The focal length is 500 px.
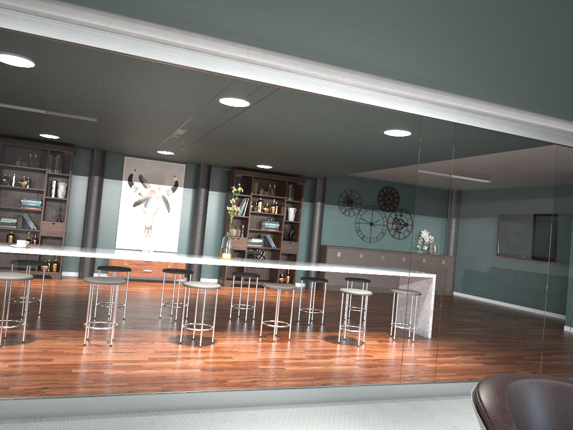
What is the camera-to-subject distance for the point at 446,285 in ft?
11.2

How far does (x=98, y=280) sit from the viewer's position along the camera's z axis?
152 inches

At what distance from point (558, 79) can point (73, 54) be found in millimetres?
2655

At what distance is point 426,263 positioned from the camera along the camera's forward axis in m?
3.36

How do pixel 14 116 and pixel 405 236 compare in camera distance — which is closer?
pixel 14 116

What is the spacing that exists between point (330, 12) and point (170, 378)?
2.42m

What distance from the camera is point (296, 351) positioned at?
4270 millimetres

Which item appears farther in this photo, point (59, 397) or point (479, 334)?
point (479, 334)

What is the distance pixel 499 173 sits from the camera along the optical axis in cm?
359

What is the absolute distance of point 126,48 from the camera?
2.60 metres

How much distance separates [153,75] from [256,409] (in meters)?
2.33

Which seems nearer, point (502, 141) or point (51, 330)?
point (51, 330)

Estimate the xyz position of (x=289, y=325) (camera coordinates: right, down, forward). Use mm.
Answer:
(29, 1040, 4695)

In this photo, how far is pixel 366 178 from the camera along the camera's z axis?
992cm

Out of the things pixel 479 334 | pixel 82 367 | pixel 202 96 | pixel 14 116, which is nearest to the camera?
pixel 14 116

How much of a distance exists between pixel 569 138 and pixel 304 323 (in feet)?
10.6

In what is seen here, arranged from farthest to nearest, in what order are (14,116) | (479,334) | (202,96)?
(202,96), (479,334), (14,116)

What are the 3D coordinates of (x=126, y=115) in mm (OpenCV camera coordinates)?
(-1593, -996, 4948)

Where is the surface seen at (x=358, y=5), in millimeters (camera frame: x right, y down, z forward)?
(315, -909, 2158)

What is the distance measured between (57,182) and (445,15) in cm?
201

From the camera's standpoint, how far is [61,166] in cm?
251

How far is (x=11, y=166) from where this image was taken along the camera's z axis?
2.41 meters

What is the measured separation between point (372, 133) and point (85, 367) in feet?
10.4
